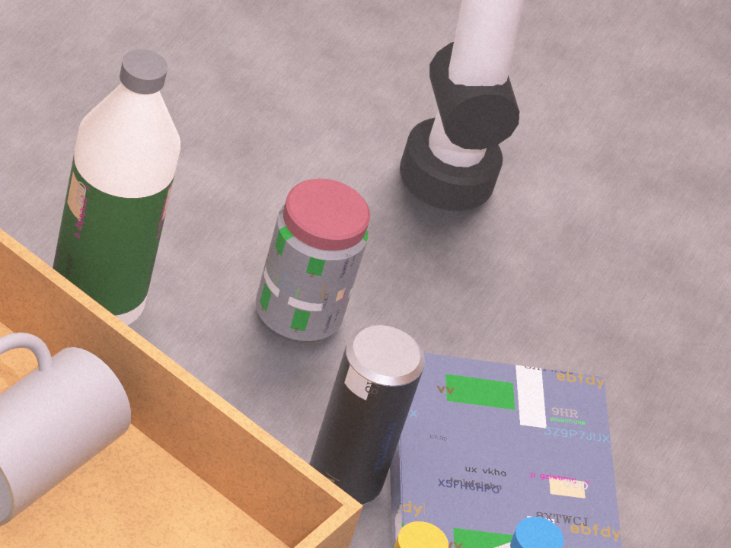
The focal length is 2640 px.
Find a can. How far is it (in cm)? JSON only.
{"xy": [368, 409], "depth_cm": 173.1}
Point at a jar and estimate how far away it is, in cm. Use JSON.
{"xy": [313, 259], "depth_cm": 183.8}
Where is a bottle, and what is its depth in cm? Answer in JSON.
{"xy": [120, 189], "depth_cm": 177.1}
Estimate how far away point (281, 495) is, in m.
1.745
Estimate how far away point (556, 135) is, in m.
2.122
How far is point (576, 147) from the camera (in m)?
2.117
